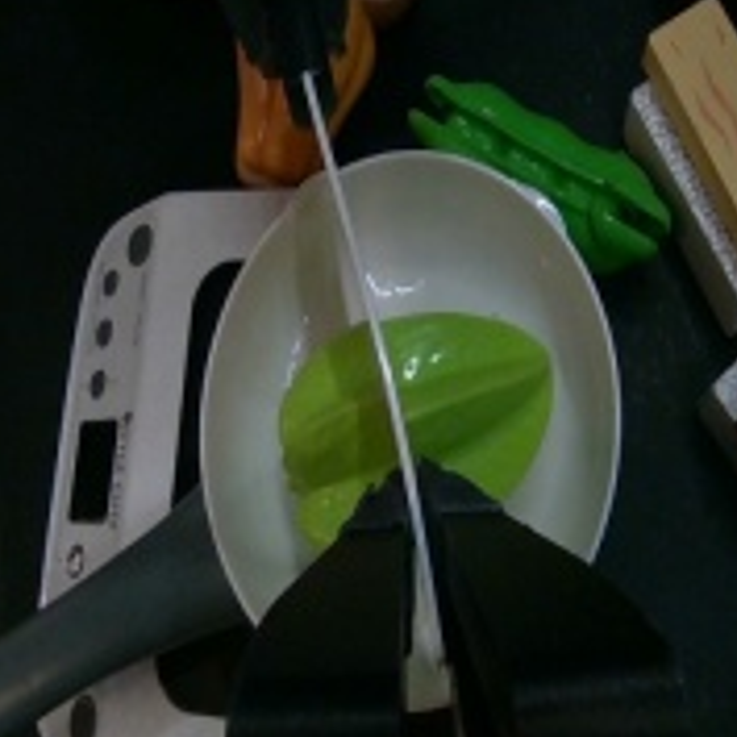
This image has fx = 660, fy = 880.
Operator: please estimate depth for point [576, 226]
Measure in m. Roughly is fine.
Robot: Roughly 0.21 metres.
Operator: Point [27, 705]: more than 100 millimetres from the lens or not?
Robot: Yes.
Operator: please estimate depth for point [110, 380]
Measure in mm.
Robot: Roughly 233 millimetres.
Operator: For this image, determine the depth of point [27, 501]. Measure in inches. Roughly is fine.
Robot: Roughly 10 inches.
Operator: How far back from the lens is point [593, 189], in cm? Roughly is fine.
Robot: Roughly 21 centimetres.
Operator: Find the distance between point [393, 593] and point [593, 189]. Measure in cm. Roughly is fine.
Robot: Roughly 16 centimetres.
